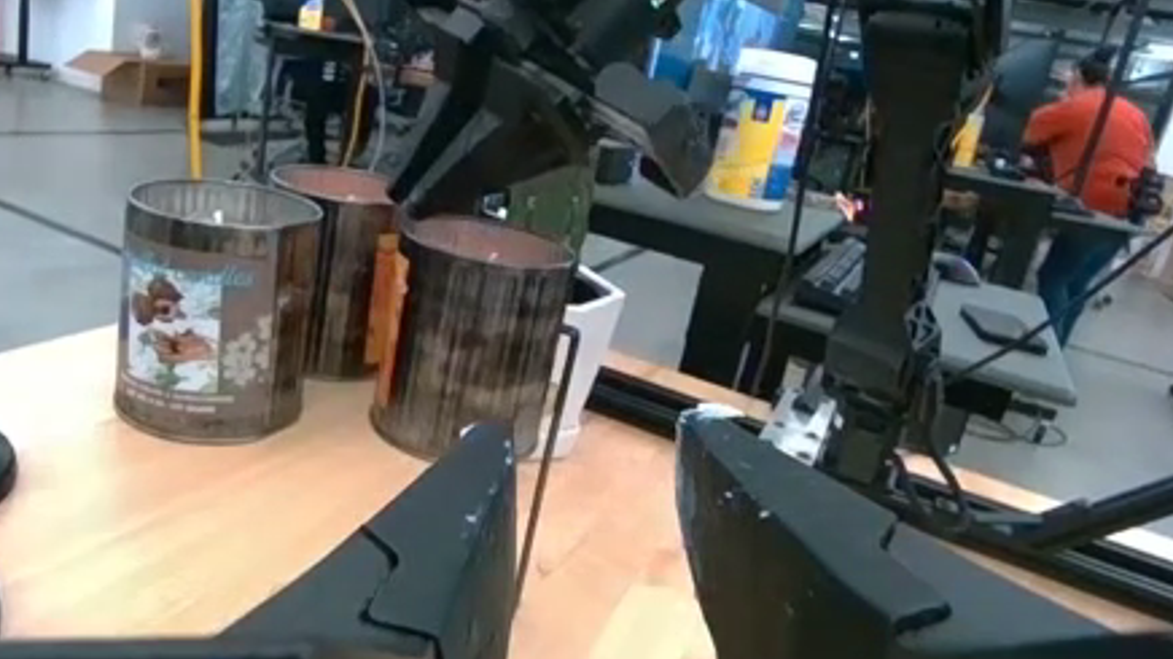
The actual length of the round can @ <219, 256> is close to 105mm.
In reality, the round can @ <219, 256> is 69mm wide.
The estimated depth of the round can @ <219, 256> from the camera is 316mm.
